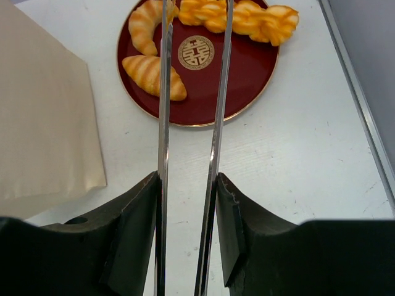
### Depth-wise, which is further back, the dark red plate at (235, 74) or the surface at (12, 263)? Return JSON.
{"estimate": "dark red plate at (235, 74)"}

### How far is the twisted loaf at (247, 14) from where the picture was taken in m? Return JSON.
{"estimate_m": 0.415}

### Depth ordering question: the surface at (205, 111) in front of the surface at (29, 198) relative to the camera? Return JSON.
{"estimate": false}

